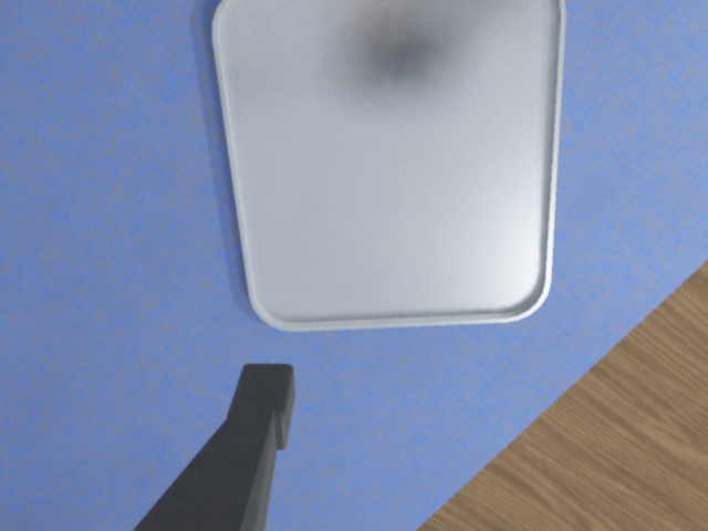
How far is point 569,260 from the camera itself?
1.282 ft

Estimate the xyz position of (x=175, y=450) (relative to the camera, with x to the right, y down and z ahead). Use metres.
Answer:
(-0.130, 0.135, 0.456)

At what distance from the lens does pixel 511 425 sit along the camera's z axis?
1.442 ft

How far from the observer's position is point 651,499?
1287mm

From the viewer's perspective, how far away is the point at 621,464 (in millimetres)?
1255

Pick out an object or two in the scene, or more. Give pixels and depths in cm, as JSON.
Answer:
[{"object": "tray", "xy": [393, 157], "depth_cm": 36.6}]

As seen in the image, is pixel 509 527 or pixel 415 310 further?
pixel 509 527

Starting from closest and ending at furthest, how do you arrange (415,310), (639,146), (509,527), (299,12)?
1. (299,12)
2. (639,146)
3. (415,310)
4. (509,527)

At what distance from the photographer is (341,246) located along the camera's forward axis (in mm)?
388

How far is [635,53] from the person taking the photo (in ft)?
1.126

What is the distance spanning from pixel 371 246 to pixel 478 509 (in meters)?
1.089

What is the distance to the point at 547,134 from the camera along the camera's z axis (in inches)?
14.10

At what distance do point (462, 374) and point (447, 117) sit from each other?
0.568ft

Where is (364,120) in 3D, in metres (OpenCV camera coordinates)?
(0.006, -0.083, 0.358)

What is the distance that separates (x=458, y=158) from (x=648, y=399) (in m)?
1.020

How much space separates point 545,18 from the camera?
1.098 feet

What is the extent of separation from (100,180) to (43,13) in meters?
0.095

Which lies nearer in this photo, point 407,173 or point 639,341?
point 407,173
